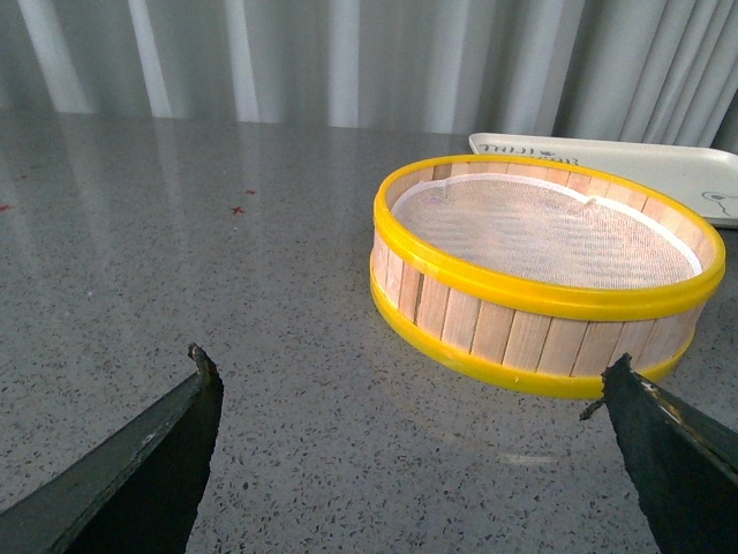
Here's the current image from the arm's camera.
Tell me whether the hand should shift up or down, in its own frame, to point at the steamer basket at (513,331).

down

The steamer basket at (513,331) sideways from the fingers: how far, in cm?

right 6.6 centimeters

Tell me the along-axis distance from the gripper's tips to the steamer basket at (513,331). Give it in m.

around 0.115 meters

